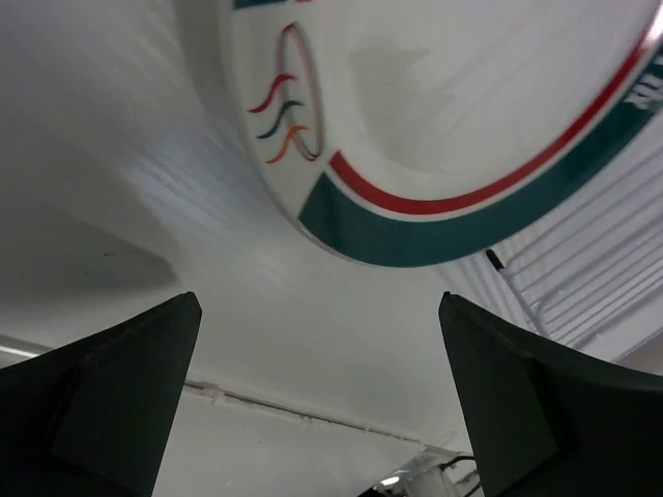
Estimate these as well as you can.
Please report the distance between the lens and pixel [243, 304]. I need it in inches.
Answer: Maybe 7.1 in.
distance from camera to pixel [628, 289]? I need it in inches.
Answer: Estimated at 16.8 in.
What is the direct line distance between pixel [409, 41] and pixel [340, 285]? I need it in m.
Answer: The distance is about 0.113 m.
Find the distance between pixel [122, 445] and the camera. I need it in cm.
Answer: Roughly 9.5 cm from the viewpoint.
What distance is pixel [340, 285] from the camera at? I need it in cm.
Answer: That's 20.0 cm.
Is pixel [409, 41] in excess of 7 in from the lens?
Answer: nope
